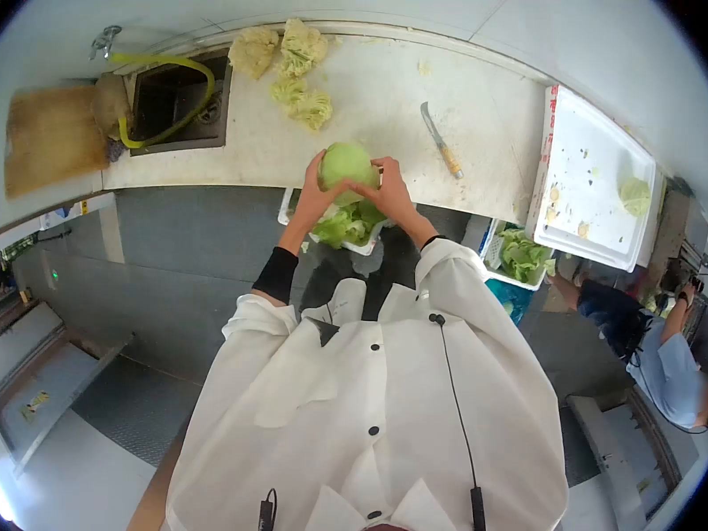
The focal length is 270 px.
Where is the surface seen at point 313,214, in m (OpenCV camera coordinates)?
(-0.073, -0.093, 0.489)

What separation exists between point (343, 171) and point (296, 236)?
156 mm

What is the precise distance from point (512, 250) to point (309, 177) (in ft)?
3.681

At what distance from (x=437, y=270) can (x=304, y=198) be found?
0.274m

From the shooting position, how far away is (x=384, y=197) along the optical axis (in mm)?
500

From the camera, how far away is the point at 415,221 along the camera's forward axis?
1.565 feet

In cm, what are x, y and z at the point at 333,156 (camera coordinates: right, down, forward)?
(-4.0, -22.2, 51.9)

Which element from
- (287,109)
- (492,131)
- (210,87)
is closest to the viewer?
(287,109)

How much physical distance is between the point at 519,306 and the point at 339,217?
1.220 meters

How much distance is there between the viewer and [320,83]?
0.540 meters

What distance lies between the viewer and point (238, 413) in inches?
9.50

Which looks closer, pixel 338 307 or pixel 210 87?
pixel 338 307

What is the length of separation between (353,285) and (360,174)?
238 mm

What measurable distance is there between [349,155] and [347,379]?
41.8 cm

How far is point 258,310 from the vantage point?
15.28 inches

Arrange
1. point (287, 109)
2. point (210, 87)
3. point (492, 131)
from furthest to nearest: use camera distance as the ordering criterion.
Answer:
1. point (210, 87)
2. point (492, 131)
3. point (287, 109)

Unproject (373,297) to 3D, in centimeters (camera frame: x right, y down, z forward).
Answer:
(4.1, 6.6, 56.4)

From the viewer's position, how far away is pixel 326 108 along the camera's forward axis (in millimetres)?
531

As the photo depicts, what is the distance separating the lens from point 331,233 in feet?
3.617

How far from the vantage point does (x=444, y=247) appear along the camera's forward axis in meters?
0.435

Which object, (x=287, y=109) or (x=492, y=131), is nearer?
(x=287, y=109)

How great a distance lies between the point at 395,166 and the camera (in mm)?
527

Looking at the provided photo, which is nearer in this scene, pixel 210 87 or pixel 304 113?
pixel 304 113
